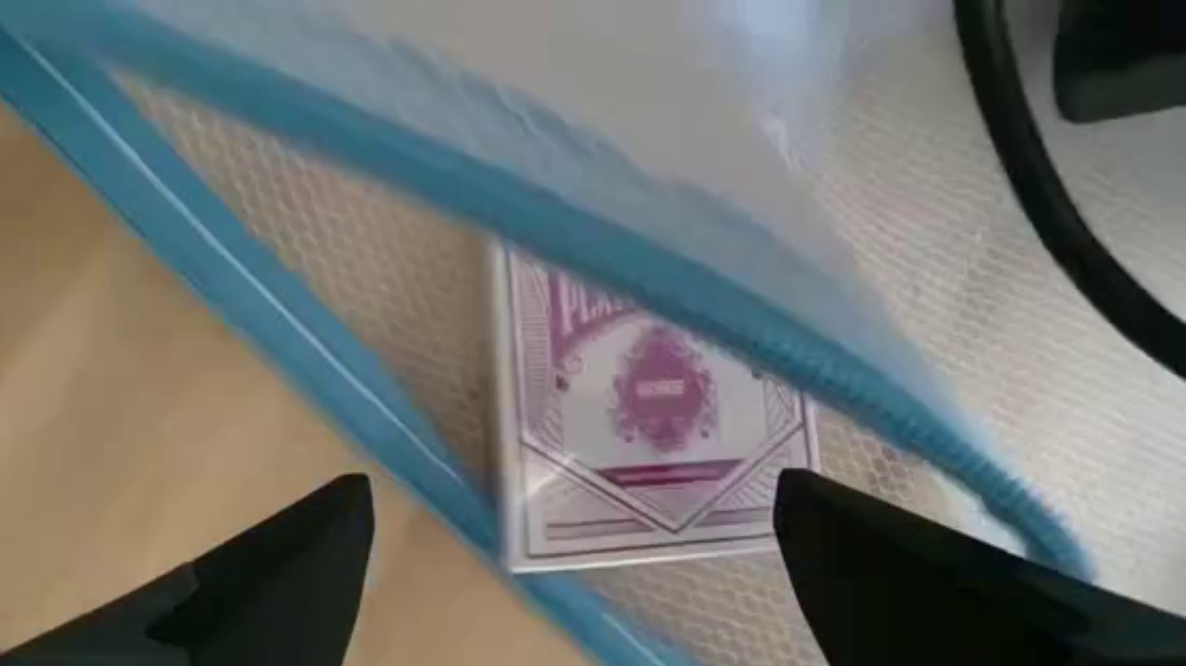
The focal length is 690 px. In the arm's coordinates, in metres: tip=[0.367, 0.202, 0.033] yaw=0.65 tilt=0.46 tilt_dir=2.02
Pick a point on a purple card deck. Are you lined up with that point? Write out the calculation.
Purple card deck: pixel (652, 415)
Going straight down, the gripper lands at: (550, 491)
Error right in the image ≈ 0.022 m
Error up in the image ≈ 0.016 m
Image right, in the arm's axes = (cos(yaw), sin(yaw)) = (cos(0.65), sin(0.65)) = (0.796, 0.605)
Image up, in the arm's axes = (-sin(yaw), cos(yaw)) = (-0.605, 0.796)
Move = error right · image right + error up · image up = 0.022 · (0.796, 0.605) + 0.016 · (-0.605, 0.796) = (0.008, 0.026) m
New position = tip + move = (0.367, 0.202) + (0.008, 0.026) = (0.375, 0.228) m
Length of the move = √(0.008² + 0.026²) = 0.027 m
Lined up (within 0.02 m)? 0.027 ≥ 0.02, so no
